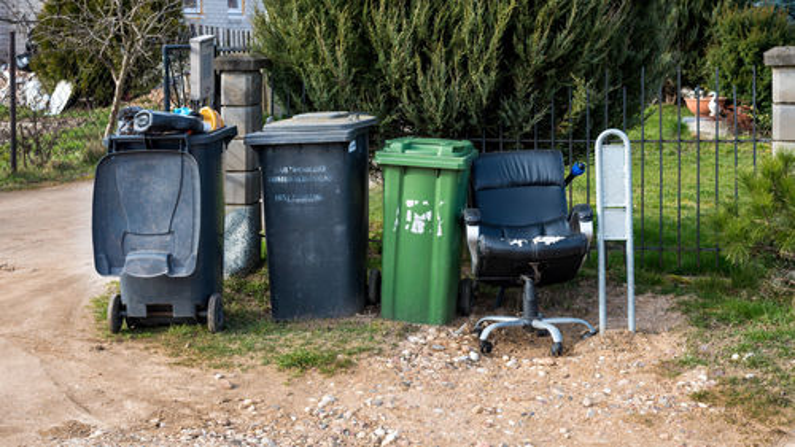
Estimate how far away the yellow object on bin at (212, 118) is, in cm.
646.5
